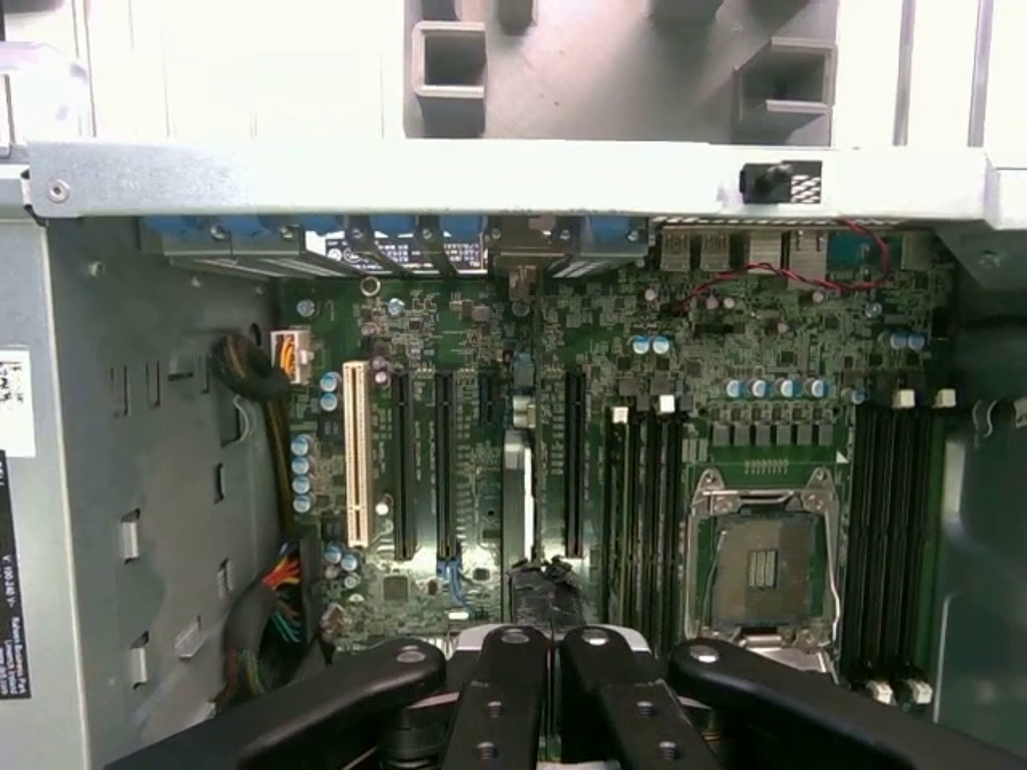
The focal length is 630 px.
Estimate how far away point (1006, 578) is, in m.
0.279
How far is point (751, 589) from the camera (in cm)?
31.4
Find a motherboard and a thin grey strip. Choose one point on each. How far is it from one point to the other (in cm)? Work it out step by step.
Motherboard: at (633, 429), depth ≈ 29.8 cm
Thin grey strip: at (979, 40), depth ≈ 31.3 cm
Gap across the image ≈ 26.2 cm
Depth gap = 31.3 - 29.8 = 1.5 cm
Distance = √(gap across the image² + depth gap²) = √(26.2² + 1.5²) = 26.2 cm
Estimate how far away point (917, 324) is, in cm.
30.6
